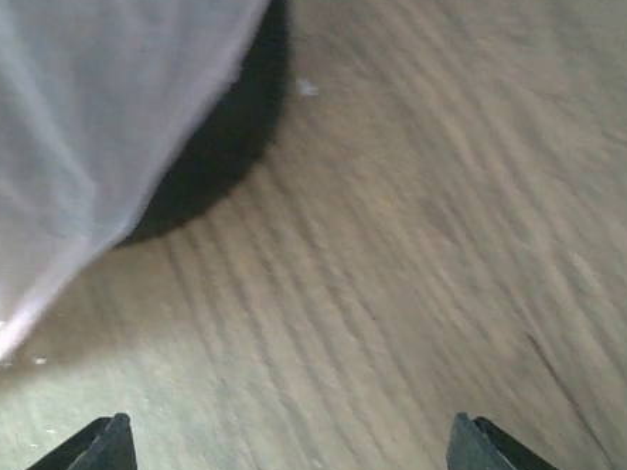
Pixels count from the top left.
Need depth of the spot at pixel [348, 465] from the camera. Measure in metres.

0.218 m

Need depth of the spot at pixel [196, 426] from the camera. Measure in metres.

0.226 m

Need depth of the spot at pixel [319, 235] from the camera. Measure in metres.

0.249 m

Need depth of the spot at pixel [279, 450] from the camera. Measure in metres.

0.221 m

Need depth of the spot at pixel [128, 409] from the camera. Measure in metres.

0.229 m

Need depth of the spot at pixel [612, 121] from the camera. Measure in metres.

0.258 m

